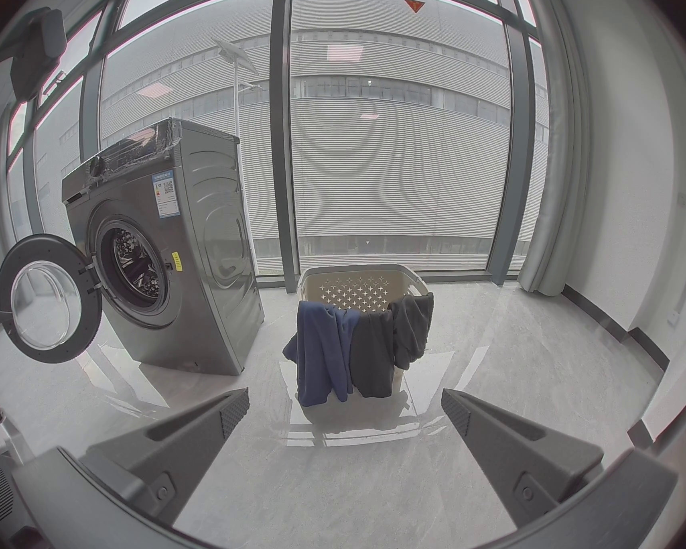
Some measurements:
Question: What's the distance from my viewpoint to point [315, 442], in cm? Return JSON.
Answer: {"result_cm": 49.3}

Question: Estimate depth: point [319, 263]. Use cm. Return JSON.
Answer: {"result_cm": 137.5}

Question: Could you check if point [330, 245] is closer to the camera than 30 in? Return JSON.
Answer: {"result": false}

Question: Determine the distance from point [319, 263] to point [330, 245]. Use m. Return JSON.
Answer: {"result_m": 0.141}

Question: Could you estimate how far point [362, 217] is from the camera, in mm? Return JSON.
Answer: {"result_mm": 1269}

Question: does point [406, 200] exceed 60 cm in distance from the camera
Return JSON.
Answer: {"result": true}

